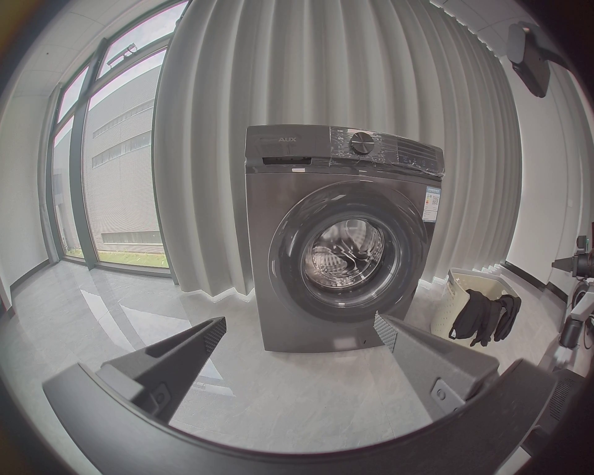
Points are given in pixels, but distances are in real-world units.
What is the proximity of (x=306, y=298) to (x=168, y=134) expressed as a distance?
1.08m

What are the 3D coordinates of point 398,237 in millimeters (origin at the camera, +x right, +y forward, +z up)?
(288, 408, 1)

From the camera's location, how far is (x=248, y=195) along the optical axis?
0.41 m

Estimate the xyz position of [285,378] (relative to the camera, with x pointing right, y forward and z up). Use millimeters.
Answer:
(-44, 504, -551)

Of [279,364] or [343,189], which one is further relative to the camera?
[279,364]

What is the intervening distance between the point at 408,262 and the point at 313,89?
897mm

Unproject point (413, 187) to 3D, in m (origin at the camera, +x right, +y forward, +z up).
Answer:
(0.334, 0.384, 0.142)

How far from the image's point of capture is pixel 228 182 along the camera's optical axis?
0.74 meters

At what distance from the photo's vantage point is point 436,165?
1.165ft

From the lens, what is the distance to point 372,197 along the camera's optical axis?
36.6 cm

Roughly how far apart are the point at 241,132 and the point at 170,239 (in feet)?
2.41

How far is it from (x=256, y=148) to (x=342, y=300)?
522 mm

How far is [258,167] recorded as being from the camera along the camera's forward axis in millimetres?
378

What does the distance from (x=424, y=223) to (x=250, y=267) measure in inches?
34.87

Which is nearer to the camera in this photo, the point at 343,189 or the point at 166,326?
the point at 343,189

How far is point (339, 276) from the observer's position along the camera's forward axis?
22.22 inches

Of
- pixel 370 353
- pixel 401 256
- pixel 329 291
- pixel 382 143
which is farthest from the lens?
pixel 370 353

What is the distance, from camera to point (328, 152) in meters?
0.36

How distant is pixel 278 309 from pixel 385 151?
1.896 ft

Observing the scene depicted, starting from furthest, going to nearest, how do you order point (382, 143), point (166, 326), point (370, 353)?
1. point (166, 326)
2. point (370, 353)
3. point (382, 143)

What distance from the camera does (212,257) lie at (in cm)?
87.9

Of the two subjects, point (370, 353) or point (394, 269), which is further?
point (370, 353)

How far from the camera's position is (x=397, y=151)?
1.161 feet
